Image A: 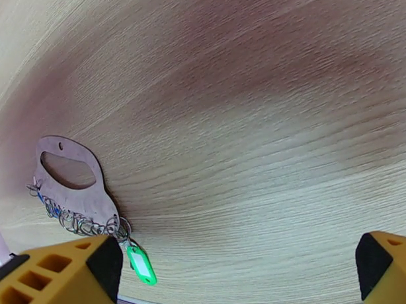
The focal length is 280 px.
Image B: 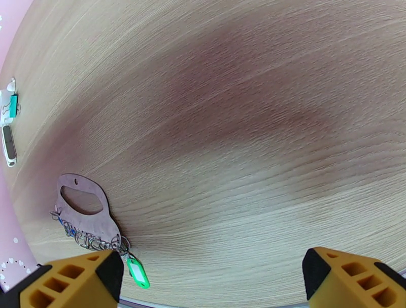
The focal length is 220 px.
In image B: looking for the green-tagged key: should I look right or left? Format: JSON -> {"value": "left"}
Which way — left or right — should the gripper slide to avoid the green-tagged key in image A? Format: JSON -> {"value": "right"}
